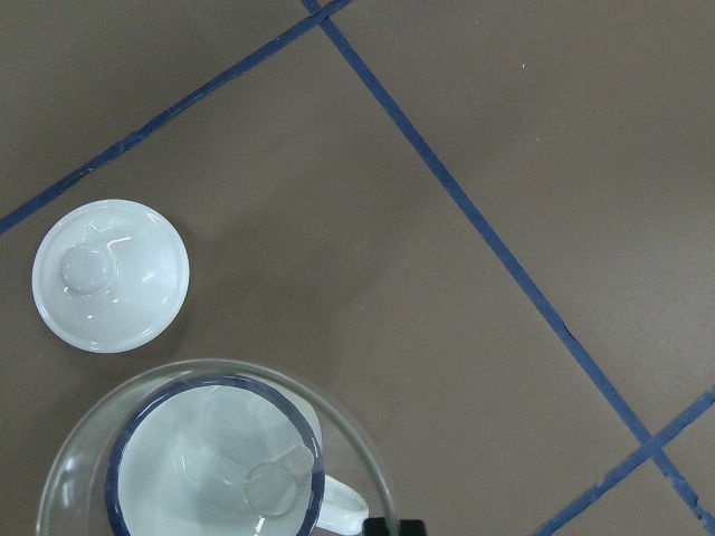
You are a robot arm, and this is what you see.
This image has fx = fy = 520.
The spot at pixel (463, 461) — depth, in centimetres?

Approximately 36.0 centimetres.

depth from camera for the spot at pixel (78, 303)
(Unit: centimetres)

35.0 centimetres or so.

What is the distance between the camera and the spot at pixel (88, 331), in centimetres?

35.2 centimetres.

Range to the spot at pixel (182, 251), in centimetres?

The spot at pixel (182, 251) sits about 36.5 centimetres away.

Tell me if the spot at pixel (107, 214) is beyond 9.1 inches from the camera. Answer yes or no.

Yes.

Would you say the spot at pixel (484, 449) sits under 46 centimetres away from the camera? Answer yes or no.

Yes.

